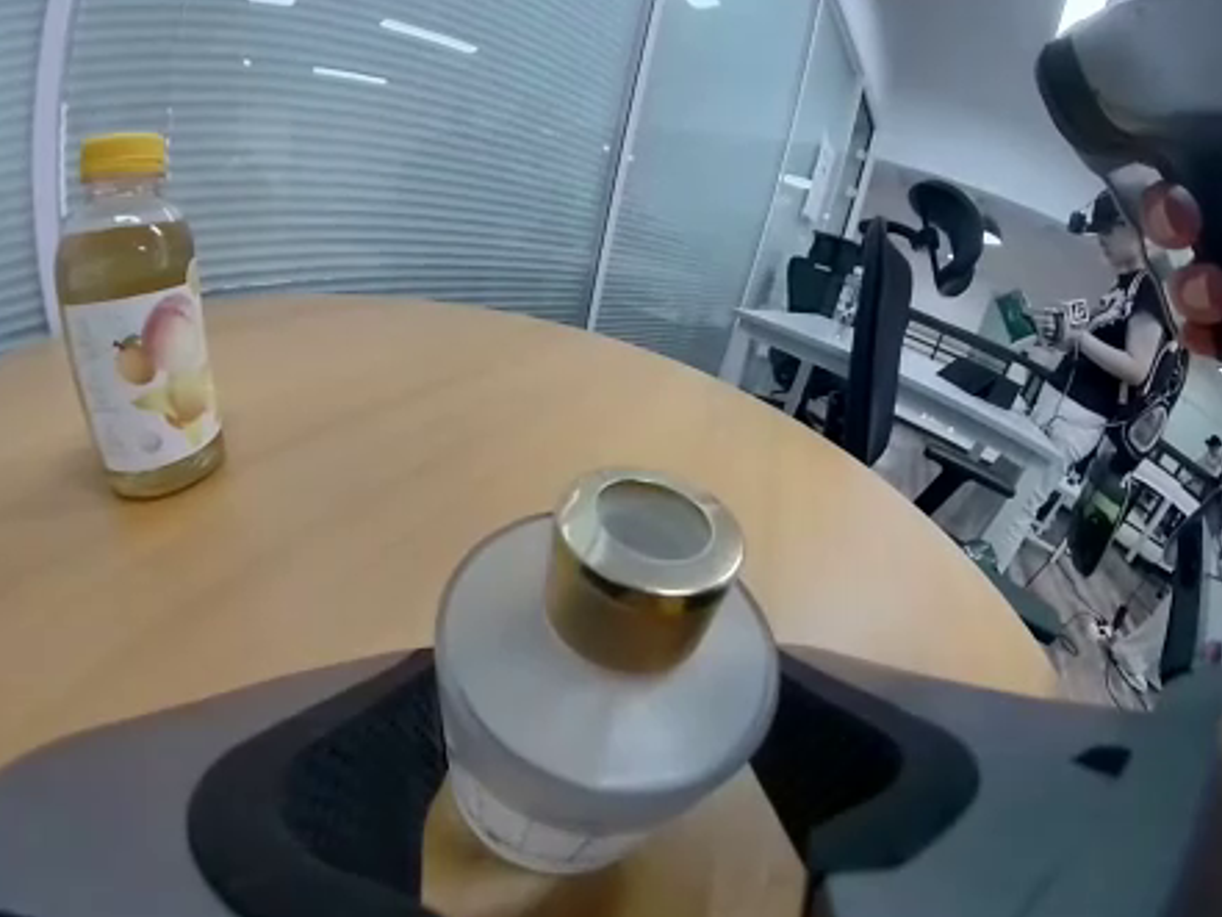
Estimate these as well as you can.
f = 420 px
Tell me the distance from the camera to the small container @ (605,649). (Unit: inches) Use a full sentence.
The distance between the lens and the small container @ (605,649) is 2 inches.
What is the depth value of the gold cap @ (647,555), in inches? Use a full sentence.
Along the camera's viewing axis, the gold cap @ (647,555) is 2 inches out.
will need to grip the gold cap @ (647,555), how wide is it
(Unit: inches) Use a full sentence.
The width across the gold cap @ (647,555) works out to 1 inch.
